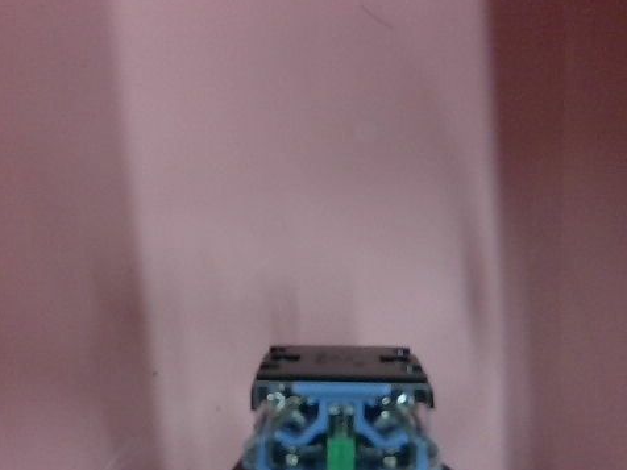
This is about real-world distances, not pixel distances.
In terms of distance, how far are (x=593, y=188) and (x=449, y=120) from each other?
4.3cm

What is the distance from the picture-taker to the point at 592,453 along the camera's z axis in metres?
0.18

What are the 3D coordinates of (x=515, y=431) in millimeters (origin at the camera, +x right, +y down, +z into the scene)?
(58, 56, 175)

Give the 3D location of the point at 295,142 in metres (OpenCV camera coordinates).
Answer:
(-0.005, -0.024, 0.163)

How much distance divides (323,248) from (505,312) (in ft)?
0.18

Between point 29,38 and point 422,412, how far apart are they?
133 millimetres

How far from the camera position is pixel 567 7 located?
0.530ft

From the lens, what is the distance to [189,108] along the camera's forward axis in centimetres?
16.0

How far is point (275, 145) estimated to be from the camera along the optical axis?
0.16 meters

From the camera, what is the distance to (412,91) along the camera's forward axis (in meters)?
0.16

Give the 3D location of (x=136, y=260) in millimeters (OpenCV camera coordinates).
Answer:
(-48, 7, 164)

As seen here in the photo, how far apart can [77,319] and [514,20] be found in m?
0.14

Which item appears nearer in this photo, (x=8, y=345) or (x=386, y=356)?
(x=386, y=356)

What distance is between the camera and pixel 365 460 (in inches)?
4.58

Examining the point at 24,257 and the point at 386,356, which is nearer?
the point at 386,356

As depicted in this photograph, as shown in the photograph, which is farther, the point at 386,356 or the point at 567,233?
the point at 567,233

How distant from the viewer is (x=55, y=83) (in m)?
0.16

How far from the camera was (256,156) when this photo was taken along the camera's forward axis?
0.16 metres

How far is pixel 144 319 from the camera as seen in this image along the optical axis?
0.545ft

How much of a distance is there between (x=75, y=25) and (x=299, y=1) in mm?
58

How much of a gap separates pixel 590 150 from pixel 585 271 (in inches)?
1.29
